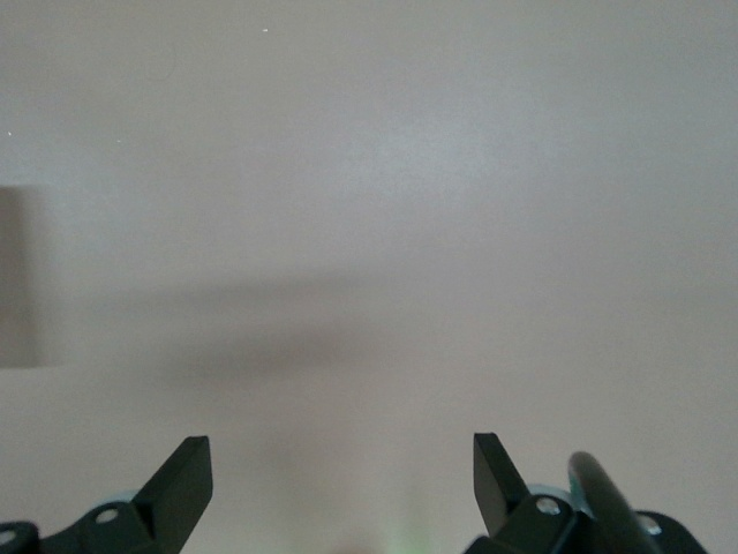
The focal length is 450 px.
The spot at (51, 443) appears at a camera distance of 26 inches.
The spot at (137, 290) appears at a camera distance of 24 inches.
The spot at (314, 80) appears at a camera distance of 23 inches.
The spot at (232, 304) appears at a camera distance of 25 inches.
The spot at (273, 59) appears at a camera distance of 23 inches.
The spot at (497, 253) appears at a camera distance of 24 inches.
